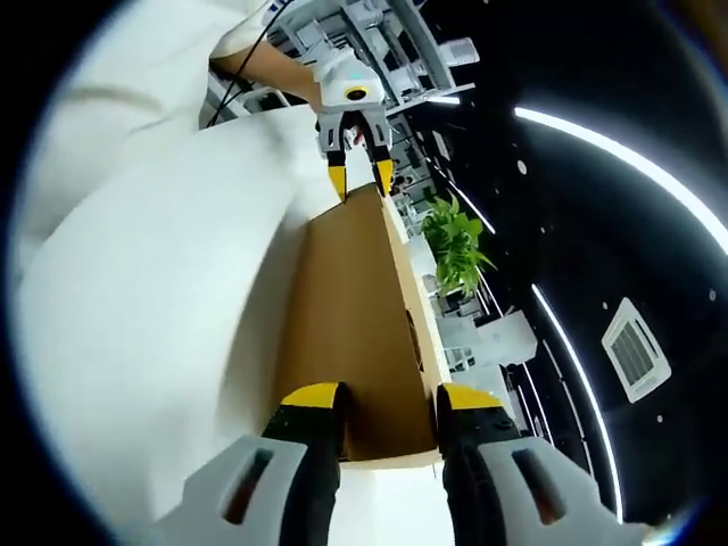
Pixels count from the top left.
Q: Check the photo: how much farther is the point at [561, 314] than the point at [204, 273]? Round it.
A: 3.0 m
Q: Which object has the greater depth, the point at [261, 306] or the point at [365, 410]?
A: the point at [261, 306]
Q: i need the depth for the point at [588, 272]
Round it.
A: 2.1 m
